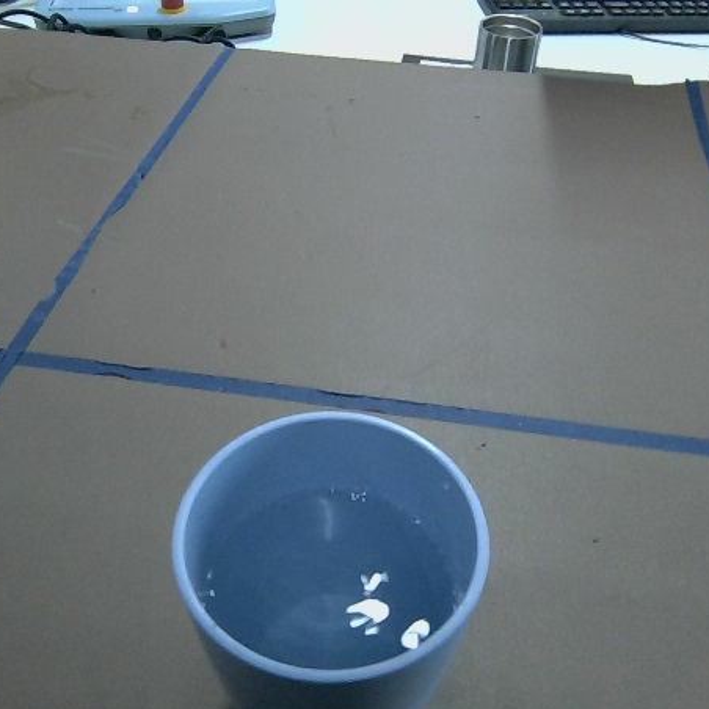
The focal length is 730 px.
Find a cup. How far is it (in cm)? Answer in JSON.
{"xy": [331, 545], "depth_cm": 23.3}
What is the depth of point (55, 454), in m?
0.324
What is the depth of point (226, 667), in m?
0.169
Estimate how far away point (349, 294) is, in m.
0.412
